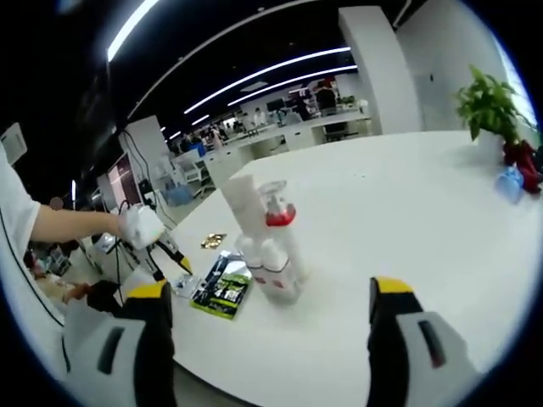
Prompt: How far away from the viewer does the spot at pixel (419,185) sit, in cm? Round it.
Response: 36 cm, roughly.

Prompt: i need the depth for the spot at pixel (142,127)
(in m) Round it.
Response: Estimated at 3.43 m.

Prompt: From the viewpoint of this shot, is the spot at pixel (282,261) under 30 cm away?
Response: Yes.

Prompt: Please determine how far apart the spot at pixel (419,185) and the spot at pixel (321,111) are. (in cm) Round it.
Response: That's roughly 360 cm.

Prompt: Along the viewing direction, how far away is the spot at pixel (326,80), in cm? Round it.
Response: I'd say 423 cm.

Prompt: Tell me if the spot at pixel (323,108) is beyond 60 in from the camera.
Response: Yes.

